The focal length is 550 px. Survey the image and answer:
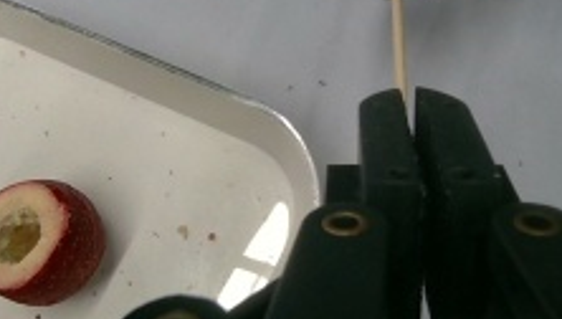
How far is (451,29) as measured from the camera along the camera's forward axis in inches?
6.45

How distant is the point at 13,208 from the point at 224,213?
0.052 metres

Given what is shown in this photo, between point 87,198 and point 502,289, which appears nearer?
point 502,289

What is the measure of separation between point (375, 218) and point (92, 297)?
113mm

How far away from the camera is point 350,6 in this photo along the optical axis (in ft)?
0.564

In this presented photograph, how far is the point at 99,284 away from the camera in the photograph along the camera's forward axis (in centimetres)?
15.9

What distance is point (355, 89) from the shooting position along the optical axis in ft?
0.539

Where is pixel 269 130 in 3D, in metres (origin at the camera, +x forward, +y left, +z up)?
(0.152, 0.003, 0.008)

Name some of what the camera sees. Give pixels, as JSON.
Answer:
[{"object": "thin wooden skewer", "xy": [398, 49]}]

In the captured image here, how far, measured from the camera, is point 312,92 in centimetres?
16.7

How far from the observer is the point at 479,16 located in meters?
0.163

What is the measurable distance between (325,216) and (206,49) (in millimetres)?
118

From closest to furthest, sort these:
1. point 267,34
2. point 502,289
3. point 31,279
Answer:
point 502,289 → point 31,279 → point 267,34

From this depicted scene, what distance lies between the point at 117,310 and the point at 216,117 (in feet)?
0.188

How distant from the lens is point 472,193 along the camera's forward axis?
71mm

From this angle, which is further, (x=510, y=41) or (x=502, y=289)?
(x=510, y=41)

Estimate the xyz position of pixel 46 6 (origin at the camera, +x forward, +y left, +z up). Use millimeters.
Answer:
(192, 78, 52)

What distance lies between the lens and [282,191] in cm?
15.7
